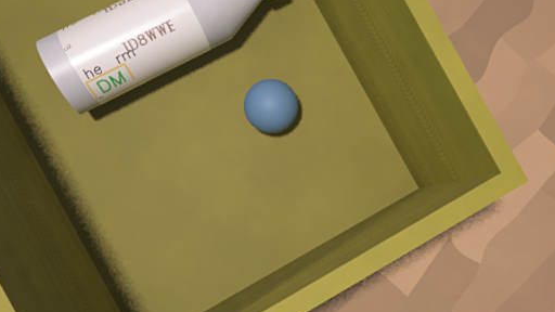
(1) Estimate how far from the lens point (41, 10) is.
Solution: 48.7 centimeters
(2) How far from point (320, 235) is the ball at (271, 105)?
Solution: 10.7 centimeters
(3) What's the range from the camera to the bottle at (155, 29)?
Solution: 43.0 centimeters
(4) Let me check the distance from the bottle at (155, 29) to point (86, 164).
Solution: 11.7 centimeters
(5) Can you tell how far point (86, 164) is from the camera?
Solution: 47.7 centimeters
